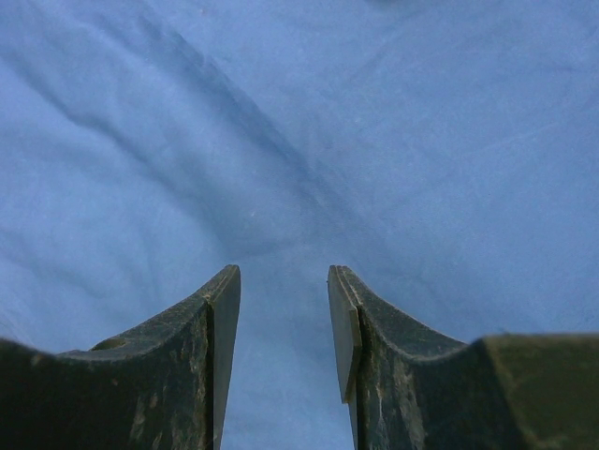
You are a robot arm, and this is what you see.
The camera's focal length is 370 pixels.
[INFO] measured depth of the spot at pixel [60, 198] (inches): 11.4
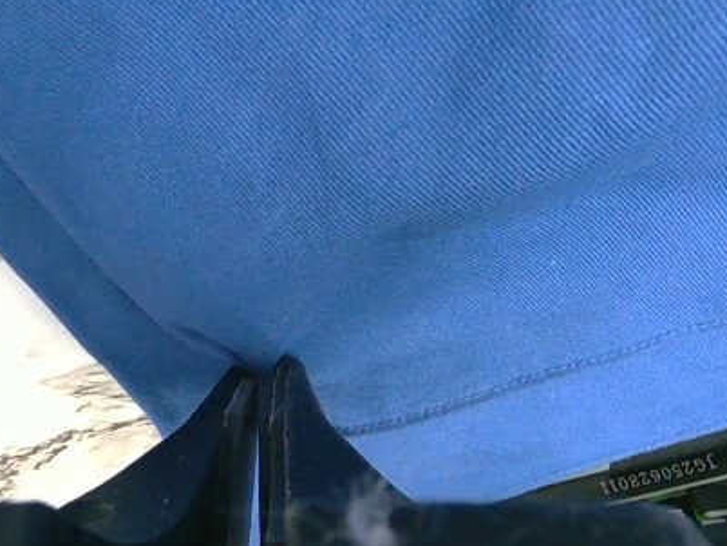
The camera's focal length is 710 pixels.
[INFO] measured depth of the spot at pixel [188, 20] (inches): 3.5
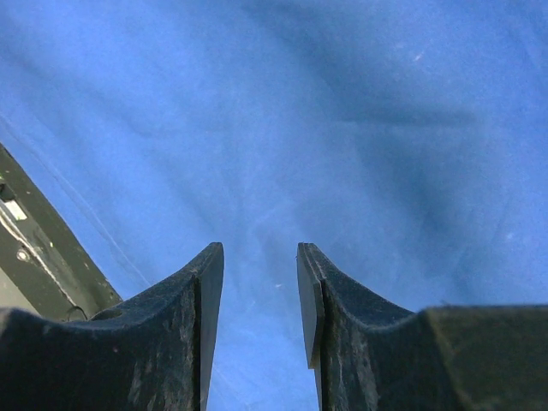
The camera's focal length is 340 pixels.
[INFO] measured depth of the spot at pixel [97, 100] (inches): 8.1
